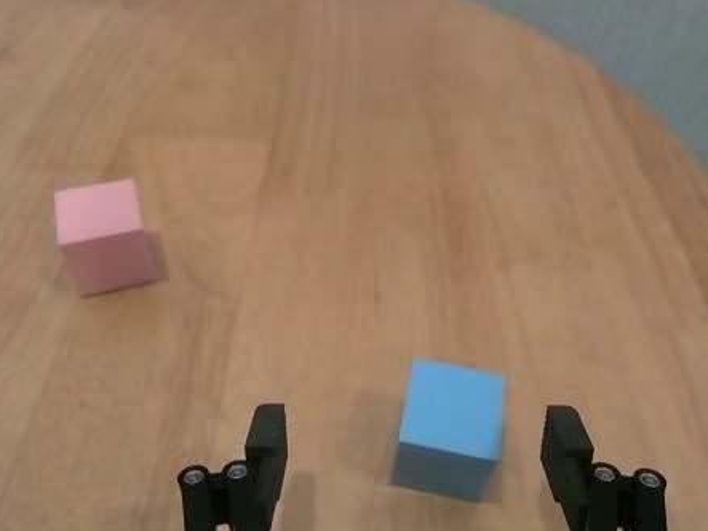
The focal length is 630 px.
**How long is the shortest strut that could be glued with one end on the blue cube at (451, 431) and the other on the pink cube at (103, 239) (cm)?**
Approx. 11.3 cm.

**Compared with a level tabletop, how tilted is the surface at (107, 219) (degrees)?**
Approx. 1°.

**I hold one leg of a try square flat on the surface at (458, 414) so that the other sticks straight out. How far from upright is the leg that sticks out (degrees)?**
Approx. 1°.

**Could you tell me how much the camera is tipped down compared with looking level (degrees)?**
Approx. 48°.

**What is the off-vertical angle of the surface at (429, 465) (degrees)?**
Approx. 0°.

